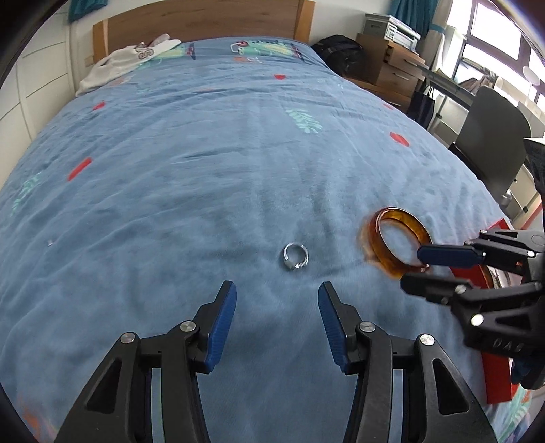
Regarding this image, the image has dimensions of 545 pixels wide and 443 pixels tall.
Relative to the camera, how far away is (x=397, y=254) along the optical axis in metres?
0.165

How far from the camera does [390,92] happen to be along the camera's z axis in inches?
47.58

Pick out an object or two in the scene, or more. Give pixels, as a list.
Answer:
- dark chair [490,133]
- wooden headboard [204,17]
- small silver ring [296,256]

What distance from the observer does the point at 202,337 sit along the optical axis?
0.070 metres

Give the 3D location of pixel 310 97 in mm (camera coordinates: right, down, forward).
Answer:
(75, -294, 388)

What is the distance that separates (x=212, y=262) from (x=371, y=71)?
1.765 metres

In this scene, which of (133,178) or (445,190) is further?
(445,190)

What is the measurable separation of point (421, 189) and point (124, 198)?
35.8 centimetres

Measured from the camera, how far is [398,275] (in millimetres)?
151

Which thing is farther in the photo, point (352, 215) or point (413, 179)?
point (413, 179)

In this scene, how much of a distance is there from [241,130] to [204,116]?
79 mm

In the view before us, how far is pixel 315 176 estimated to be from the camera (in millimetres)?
209

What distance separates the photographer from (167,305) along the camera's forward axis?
117mm

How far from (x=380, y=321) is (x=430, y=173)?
0.284m

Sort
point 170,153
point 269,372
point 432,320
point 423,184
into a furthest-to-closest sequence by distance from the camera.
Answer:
point 423,184 → point 170,153 → point 432,320 → point 269,372

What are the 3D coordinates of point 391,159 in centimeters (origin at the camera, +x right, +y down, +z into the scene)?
(17.4, -10.9, 27.0)

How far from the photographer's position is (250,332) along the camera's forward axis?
4.62 inches

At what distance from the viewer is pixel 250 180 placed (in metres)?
0.191
